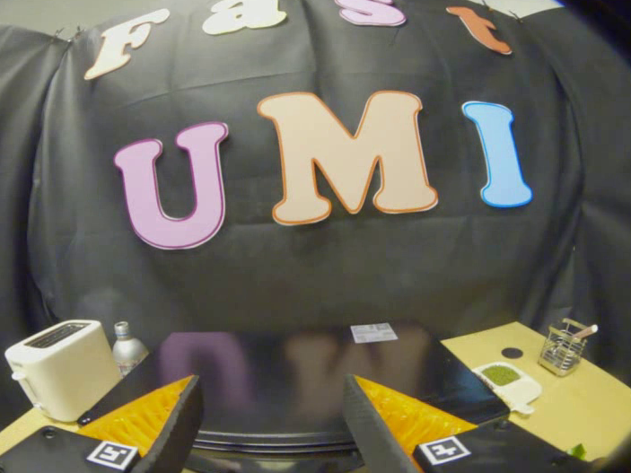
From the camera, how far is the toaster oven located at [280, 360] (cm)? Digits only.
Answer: 25.8
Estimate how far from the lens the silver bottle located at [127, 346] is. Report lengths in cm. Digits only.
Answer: 36.3
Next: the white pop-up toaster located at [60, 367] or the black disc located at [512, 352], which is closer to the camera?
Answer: white pop-up toaster
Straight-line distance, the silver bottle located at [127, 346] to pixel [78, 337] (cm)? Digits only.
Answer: 11.8
